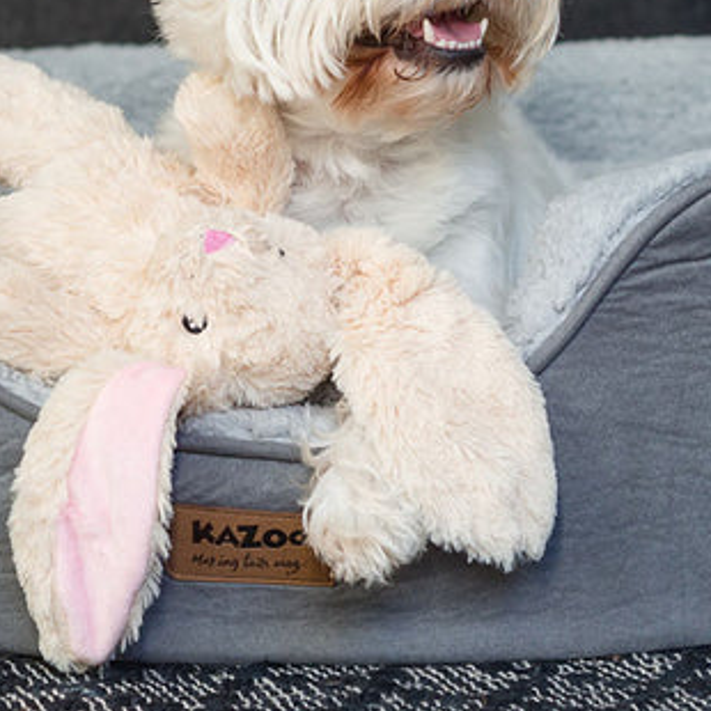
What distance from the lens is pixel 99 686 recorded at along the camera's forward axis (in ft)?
3.61

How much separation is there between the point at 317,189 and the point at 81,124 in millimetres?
188

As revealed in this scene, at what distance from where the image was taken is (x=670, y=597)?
1159mm

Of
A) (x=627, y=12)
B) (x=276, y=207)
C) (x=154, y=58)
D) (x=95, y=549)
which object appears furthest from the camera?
(x=627, y=12)

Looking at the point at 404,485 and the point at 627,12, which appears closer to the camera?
the point at 404,485

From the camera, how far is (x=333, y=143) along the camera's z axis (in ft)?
4.57

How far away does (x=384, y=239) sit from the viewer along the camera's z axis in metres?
1.20

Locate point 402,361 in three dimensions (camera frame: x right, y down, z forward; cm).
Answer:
(3, 0, 111)

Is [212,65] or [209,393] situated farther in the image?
[212,65]

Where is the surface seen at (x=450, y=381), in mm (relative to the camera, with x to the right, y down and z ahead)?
(54, 15, 1098)

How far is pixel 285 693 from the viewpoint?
1.10 m

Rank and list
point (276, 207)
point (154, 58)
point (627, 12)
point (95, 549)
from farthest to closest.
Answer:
point (627, 12), point (154, 58), point (276, 207), point (95, 549)

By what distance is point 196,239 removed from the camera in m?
1.15

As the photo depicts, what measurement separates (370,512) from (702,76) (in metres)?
0.84

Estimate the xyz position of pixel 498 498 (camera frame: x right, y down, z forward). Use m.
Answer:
(0.08, 0.08, 1.06)

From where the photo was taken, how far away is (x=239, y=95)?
4.35ft

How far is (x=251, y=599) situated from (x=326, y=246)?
0.23 metres

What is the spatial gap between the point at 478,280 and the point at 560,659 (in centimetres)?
31

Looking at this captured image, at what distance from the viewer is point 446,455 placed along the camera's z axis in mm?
1062

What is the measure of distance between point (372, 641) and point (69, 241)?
309 mm

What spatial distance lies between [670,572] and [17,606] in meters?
0.38

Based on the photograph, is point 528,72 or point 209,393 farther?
point 528,72

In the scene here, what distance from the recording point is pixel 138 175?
49.0 inches
